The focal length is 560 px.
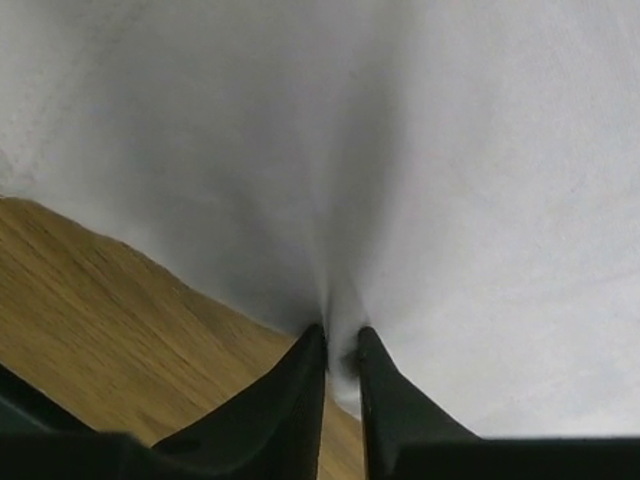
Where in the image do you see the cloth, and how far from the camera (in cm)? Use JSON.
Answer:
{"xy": [473, 135], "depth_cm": 11.3}

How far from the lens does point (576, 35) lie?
100mm

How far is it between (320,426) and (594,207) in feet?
0.273

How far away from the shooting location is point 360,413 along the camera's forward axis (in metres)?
0.177

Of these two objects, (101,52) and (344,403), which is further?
(344,403)

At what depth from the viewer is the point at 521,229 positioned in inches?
5.15

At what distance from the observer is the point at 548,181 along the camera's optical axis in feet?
0.402

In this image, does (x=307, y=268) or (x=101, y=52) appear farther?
(x=307, y=268)

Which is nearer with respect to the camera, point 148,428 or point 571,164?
point 571,164

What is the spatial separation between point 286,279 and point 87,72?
0.061 meters

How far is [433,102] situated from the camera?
0.354ft

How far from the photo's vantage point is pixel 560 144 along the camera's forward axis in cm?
11.6

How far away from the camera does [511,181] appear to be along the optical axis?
0.122 m

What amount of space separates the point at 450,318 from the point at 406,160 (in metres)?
0.053

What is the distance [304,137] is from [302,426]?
55mm

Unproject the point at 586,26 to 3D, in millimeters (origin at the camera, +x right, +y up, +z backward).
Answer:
(48, 38, -99)

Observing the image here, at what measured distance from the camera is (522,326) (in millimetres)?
155

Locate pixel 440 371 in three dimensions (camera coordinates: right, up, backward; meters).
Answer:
(0.036, -0.039, -0.165)
